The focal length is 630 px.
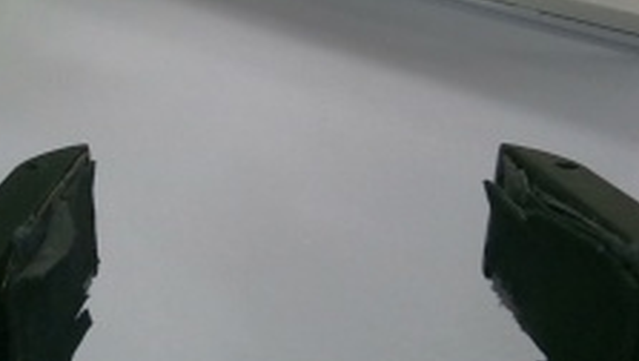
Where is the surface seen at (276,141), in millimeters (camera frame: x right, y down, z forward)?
(-18, -16, 254)

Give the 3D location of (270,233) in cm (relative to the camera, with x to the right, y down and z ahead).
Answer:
(-1.9, 1.9, 23.0)

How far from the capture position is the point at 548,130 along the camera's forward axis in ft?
0.778

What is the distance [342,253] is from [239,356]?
0.050m

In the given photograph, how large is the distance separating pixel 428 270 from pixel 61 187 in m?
0.151

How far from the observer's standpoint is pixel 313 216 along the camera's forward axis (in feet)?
0.761

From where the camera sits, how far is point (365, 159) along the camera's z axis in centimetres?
24.2

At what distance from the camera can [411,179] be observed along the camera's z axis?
23.5 centimetres

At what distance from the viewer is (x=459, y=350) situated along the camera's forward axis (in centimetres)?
19.8

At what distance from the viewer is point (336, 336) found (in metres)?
0.205

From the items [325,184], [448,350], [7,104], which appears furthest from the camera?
[7,104]

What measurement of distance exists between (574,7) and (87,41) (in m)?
0.226

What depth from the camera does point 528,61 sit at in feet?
0.841

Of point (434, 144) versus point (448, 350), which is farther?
point (434, 144)

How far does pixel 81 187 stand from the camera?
3.55 inches

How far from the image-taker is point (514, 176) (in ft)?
0.323

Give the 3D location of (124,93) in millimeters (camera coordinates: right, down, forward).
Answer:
(-92, -41, 283)

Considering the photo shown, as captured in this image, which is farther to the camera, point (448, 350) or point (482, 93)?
point (482, 93)

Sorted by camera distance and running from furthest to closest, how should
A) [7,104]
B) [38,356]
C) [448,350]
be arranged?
[7,104] → [448,350] → [38,356]

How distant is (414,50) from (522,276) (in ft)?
0.613

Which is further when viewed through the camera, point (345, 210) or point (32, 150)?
point (32, 150)

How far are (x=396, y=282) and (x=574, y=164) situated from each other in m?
0.121

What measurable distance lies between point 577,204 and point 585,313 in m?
0.014
